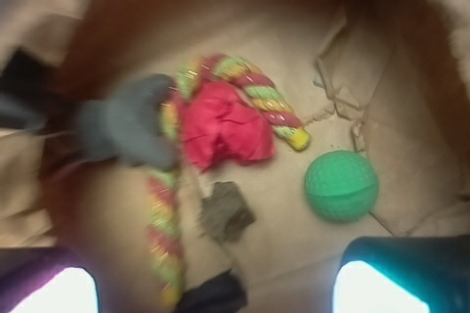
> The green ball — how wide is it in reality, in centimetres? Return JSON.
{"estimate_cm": 3.8}
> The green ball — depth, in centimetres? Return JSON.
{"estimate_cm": 16.8}
